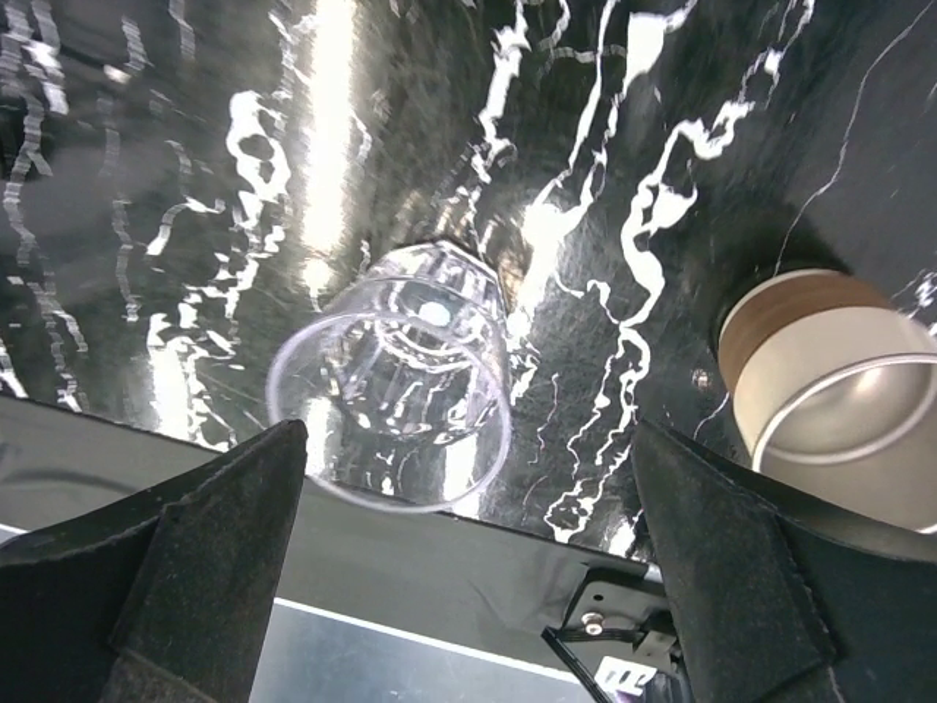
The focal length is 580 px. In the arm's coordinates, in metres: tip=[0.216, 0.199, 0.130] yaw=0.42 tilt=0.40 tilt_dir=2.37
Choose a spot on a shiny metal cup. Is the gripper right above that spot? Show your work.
Shiny metal cup: at (827, 372)
Where the gripper would land: (513, 271)
Error right in the picture: about 0.105 m
Error up in the picture: about -0.001 m
Picture right, in the arm's axes = (cos(yaw), sin(yaw)) = (cos(0.42), sin(0.42)) = (0.913, 0.408)
Picture up, in the arm's axes = (-sin(yaw), cos(yaw)) = (-0.408, 0.913)
Move = error right * picture right + error up * picture up = 0.105 * (0.913, 0.408) + (-0.001) * (-0.408, 0.913) = (0.096, 0.042) m
New position = tip + move = (0.216, 0.199) + (0.096, 0.042) = (0.312, 0.241) m
Length of the move = sqrt(0.096^2 + 0.042^2) = 0.105 m
Lined up (within 0.02 m)? 0.105 >= 0.02, so no
